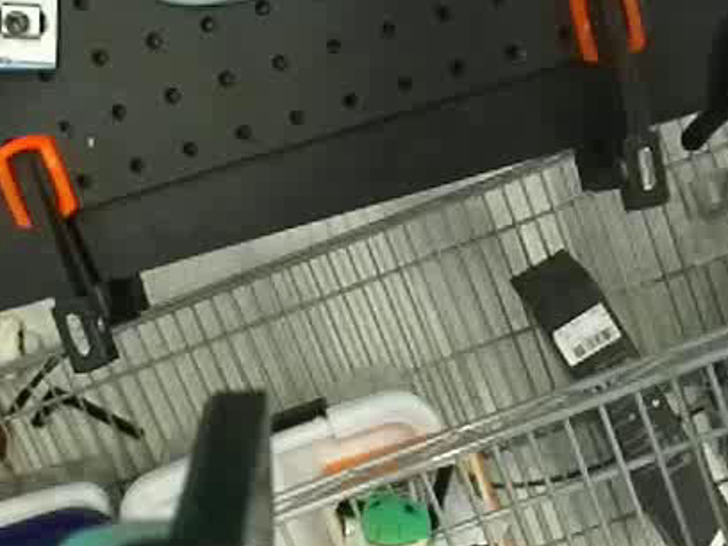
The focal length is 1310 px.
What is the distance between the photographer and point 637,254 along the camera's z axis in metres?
1.283

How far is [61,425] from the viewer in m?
1.385

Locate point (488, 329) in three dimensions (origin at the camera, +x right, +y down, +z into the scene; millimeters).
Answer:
(126, 57, 1317)

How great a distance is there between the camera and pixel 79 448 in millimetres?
1390

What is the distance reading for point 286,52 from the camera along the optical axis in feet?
2.002

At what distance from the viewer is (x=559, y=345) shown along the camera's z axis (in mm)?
1170

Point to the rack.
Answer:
[514,413]

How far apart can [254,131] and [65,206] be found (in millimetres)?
95

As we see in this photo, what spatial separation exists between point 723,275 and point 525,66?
73.6cm

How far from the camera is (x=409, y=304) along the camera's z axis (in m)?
1.313

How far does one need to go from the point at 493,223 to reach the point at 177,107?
2.317ft

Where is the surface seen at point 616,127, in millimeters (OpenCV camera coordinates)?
(118, -68, 612)

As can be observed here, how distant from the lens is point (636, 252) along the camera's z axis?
1282 millimetres

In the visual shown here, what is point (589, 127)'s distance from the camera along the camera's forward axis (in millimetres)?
623

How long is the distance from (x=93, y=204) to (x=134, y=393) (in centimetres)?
75.2

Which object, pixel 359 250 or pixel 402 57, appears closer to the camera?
pixel 402 57
